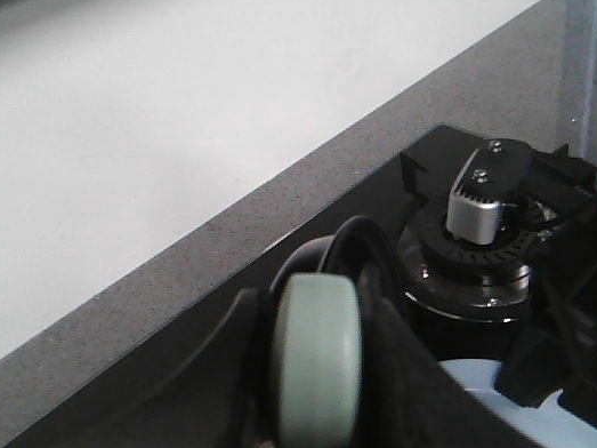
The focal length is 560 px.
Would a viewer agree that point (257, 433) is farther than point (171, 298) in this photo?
No

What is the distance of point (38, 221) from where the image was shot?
0.521 m

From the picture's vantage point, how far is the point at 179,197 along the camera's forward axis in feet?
2.005

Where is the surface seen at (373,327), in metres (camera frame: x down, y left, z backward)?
(0.019, -0.014, -0.105)

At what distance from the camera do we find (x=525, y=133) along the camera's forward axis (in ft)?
2.133

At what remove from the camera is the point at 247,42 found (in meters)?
0.578

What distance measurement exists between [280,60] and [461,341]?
1.165ft

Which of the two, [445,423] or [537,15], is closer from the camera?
[445,423]

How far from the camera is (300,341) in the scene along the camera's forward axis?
0.096 meters

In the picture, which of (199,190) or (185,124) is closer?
(185,124)

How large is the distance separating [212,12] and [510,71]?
17.23 inches

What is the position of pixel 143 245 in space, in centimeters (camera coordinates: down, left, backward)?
(2.2, 16.6, -60.8)

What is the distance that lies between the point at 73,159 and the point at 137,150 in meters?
0.060

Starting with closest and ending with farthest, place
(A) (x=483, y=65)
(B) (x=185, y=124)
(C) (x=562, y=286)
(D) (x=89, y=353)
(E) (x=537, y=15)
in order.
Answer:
(C) (x=562, y=286) < (D) (x=89, y=353) < (B) (x=185, y=124) < (A) (x=483, y=65) < (E) (x=537, y=15)

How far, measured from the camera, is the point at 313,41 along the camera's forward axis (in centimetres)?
63.4

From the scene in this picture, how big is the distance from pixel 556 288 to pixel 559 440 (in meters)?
0.119

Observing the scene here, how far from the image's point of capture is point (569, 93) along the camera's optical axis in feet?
2.279

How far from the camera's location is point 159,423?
0.229ft

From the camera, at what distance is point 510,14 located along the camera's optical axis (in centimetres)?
85.8

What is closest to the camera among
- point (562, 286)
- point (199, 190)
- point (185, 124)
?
point (562, 286)

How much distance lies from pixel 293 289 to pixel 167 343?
1.449 feet

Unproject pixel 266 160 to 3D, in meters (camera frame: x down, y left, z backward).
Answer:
(-0.076, 0.038, -0.670)

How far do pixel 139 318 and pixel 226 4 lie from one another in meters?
0.317
